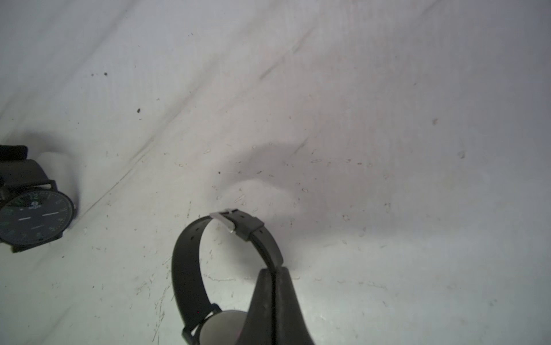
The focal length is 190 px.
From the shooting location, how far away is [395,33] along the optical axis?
0.386 feet

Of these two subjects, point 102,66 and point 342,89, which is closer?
point 342,89

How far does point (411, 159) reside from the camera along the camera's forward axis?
0.380ft

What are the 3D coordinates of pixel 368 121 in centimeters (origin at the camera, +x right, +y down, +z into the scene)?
(6.0, -2.7, 12.0)

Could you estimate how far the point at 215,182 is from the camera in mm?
140

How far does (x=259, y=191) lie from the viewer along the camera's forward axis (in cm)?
13.4

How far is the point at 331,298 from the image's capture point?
12.4cm

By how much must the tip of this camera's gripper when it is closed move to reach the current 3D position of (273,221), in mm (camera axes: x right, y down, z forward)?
(1, -17, 37)

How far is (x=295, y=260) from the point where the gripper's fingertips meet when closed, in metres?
0.04

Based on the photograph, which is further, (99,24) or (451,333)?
(99,24)

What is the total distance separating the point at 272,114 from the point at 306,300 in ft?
0.39

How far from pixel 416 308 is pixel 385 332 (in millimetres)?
23

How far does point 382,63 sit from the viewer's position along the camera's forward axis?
119 mm

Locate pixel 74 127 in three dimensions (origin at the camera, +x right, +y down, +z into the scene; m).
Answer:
(-0.168, -0.032, 0.165)

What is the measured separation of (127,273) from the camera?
15.4 cm

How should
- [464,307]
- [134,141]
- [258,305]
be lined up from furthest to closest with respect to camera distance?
[134,141], [464,307], [258,305]

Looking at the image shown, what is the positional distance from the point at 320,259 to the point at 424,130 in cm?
9.7

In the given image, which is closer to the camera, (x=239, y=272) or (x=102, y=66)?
(x=239, y=272)

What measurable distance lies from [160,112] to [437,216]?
197 mm

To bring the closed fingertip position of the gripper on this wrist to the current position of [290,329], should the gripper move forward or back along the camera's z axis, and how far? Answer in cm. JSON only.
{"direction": "back", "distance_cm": 3.5}

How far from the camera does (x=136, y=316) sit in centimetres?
15.2

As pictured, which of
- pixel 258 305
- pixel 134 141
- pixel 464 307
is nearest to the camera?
pixel 258 305

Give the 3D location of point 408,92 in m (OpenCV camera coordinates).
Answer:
(0.082, -0.042, 0.116)

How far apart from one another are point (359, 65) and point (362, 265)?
0.12 meters

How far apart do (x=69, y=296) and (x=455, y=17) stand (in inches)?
13.33

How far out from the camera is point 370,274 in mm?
120

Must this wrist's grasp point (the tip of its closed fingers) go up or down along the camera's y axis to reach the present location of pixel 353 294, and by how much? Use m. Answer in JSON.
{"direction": "down", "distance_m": 0.023}
